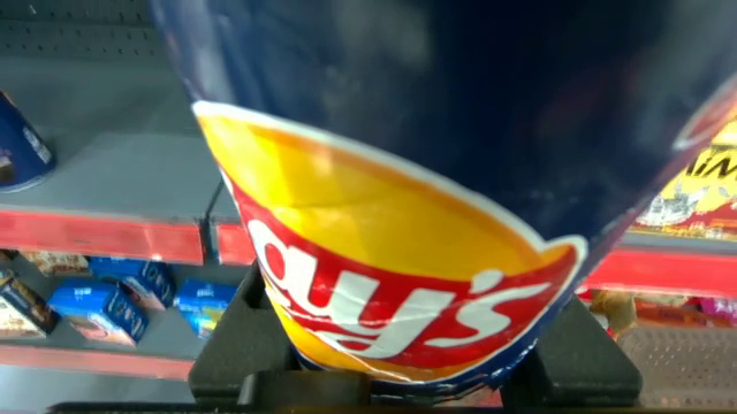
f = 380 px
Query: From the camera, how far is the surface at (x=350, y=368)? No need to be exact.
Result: It's roughly 3 in from the lens.
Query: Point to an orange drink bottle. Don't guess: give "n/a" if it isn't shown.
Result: n/a
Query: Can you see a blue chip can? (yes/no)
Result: yes
